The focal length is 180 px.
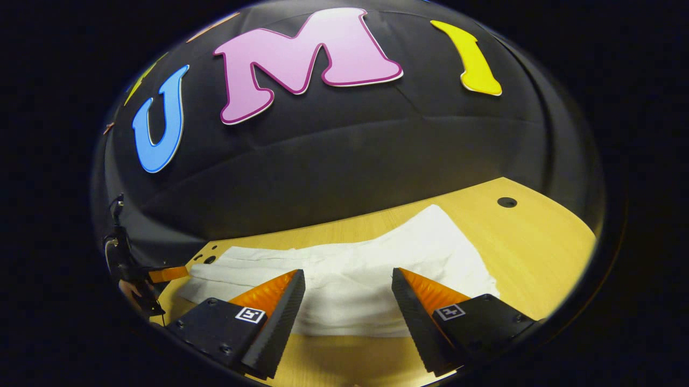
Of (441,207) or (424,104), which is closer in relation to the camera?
(424,104)

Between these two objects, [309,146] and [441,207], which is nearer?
[309,146]

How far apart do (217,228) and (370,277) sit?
502 mm

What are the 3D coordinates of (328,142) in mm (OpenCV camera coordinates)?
(-32, -120, 312)

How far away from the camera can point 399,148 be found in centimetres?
33.2

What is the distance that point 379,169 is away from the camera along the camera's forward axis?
358 millimetres

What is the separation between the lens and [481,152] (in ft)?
1.129

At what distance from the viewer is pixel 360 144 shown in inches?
12.66

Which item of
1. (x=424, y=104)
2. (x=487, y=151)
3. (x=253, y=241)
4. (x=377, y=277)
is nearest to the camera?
(x=377, y=277)

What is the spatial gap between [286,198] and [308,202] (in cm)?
5.4

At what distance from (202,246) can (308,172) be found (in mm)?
631

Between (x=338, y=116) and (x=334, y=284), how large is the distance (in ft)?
1.042

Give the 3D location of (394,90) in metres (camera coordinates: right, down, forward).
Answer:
(0.094, -0.233, 0.259)

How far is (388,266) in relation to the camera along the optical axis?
22.3 cm

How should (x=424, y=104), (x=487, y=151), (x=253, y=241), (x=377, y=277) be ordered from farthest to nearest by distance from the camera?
(x=253, y=241) > (x=487, y=151) > (x=424, y=104) > (x=377, y=277)

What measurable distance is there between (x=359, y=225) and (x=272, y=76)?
0.411 m

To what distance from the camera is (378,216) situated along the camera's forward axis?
1.367 feet

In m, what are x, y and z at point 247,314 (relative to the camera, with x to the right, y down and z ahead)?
(-0.053, 0.071, 0.061)

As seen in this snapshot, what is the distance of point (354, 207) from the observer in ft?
1.369

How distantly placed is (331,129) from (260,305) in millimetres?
313

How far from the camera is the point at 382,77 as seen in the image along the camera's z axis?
0.792 feet

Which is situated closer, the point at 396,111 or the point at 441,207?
the point at 396,111

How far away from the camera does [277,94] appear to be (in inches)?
9.54
